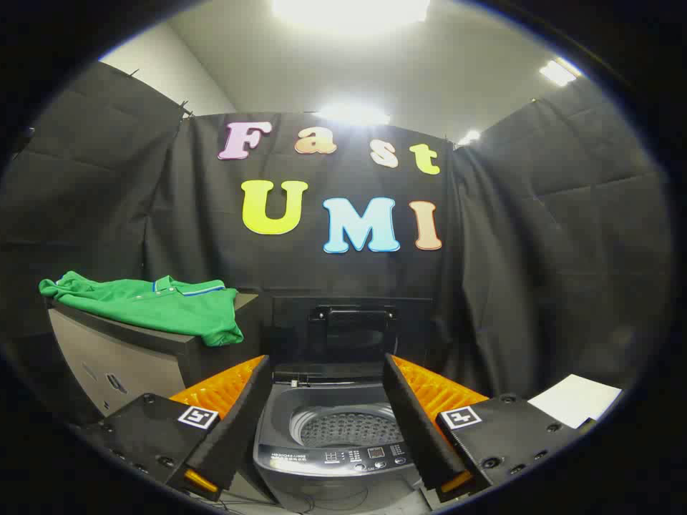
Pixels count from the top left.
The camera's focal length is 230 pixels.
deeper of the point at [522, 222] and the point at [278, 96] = point at [278, 96]
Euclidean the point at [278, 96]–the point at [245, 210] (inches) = 89.9
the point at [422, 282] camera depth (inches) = 45.6
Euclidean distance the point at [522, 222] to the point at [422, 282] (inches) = 25.1
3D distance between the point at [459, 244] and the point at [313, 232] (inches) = 30.8
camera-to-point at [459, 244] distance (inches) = 46.3
